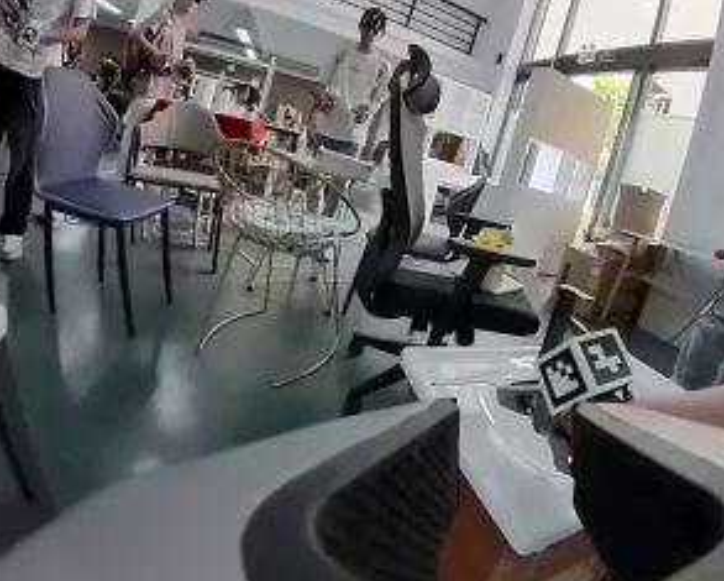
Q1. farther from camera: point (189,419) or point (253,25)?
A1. Point (253,25).

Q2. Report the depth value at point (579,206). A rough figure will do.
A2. 328 cm.

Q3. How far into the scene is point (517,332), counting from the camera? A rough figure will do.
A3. 106 cm.

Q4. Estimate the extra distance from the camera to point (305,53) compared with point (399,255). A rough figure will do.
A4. 453 cm.

